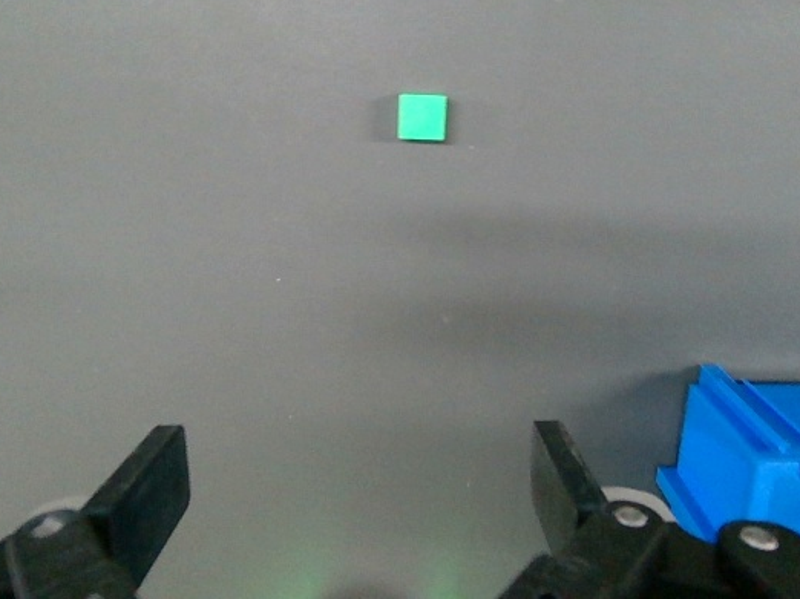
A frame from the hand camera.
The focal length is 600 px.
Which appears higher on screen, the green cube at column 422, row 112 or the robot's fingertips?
The green cube at column 422, row 112 is higher in the image.
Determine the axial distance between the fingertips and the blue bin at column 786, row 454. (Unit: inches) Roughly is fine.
10 in more.
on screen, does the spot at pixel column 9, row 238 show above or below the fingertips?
In the image, the spot at pixel column 9, row 238 is above the fingertips.
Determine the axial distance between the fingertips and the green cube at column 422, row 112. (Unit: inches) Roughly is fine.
13 in more.
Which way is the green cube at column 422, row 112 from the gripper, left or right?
Right, as far as I can tell.
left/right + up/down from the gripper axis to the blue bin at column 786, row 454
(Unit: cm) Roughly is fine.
The gripper should go 29 cm right and 11 cm down.
